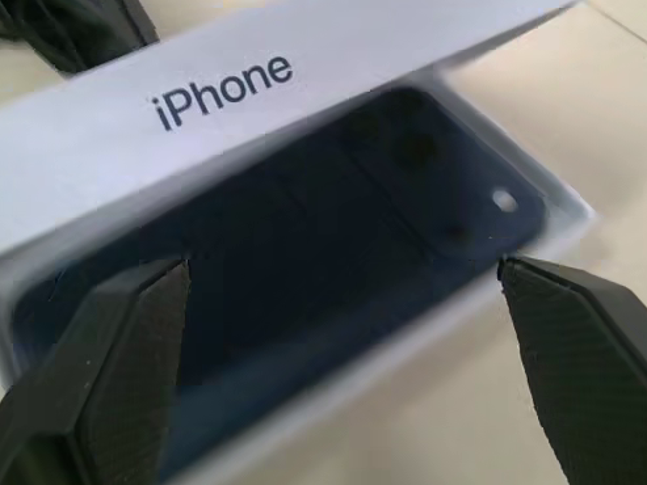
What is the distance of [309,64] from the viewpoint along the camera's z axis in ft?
0.368

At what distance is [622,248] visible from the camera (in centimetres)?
17.4

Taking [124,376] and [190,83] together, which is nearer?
[124,376]

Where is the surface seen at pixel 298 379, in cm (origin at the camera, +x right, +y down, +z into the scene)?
(-0.8, 4.1, 15.7)

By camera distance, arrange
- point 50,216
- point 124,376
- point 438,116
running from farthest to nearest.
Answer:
point 438,116 > point 50,216 > point 124,376

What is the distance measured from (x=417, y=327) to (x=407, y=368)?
0.014 meters

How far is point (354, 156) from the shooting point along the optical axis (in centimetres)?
19.6

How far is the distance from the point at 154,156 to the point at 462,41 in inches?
2.93

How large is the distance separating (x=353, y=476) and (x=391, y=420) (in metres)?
0.019

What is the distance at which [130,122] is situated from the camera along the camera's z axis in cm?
10.5

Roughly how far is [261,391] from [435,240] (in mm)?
76

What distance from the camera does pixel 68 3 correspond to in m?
0.134

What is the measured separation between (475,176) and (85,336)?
15.6cm

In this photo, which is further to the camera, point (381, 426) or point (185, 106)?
point (381, 426)

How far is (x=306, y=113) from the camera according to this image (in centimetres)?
11.3

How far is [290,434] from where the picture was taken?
0.490 feet

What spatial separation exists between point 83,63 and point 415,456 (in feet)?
0.453

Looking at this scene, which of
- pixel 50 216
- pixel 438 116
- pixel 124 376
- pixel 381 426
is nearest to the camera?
pixel 124 376

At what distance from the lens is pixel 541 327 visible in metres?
0.088

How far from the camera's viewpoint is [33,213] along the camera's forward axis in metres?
0.102

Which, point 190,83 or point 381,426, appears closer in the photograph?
point 190,83

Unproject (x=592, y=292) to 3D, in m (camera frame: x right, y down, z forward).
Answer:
(0.040, 0.007, 0.078)

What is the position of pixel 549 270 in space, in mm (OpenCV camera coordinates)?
(38, 5, 88)
